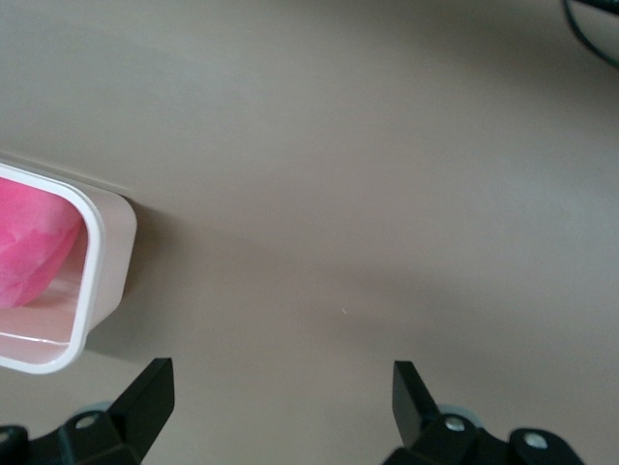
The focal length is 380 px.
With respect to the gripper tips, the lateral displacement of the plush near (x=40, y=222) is 32.0 cm to the left.
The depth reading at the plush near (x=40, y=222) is 45.5 cm.
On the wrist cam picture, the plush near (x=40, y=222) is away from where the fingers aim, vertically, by 4.0 cm up.
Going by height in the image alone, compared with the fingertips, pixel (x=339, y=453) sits lower.
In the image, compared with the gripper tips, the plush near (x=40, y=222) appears higher.
